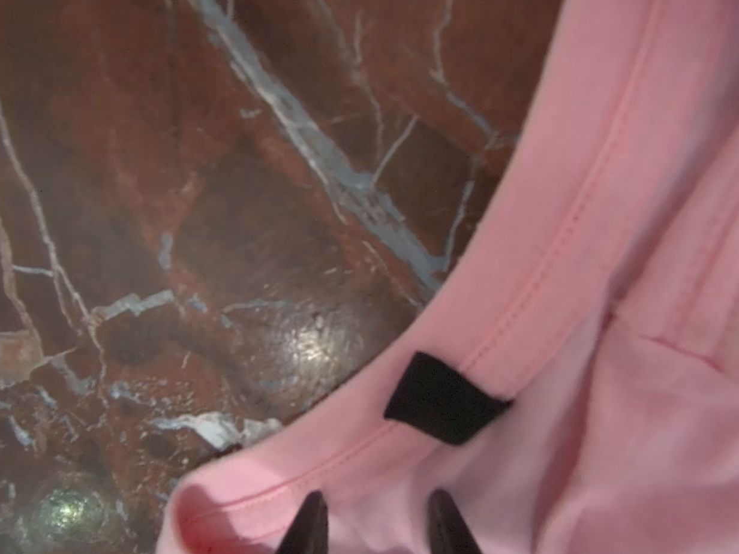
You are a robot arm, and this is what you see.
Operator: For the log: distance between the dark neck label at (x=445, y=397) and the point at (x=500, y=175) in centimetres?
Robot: 4.4
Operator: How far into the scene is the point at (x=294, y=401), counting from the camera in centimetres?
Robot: 9.7
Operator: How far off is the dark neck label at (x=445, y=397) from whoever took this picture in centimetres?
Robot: 8.6
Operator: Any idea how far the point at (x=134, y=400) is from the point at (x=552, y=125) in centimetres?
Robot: 11.7
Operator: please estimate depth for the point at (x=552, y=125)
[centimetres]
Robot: 7.1
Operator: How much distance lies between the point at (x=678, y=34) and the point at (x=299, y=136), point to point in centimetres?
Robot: 6.6
